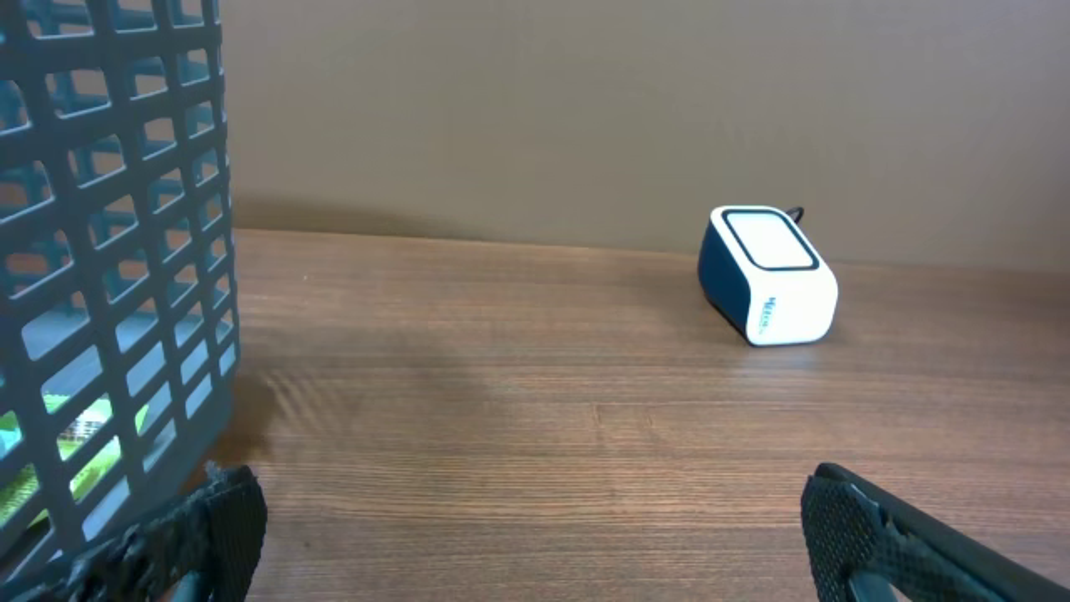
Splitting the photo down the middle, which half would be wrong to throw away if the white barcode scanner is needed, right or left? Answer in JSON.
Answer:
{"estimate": "right"}
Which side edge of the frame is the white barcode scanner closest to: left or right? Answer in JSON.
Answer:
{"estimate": "right"}
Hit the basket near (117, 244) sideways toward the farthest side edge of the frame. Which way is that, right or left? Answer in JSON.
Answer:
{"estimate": "right"}
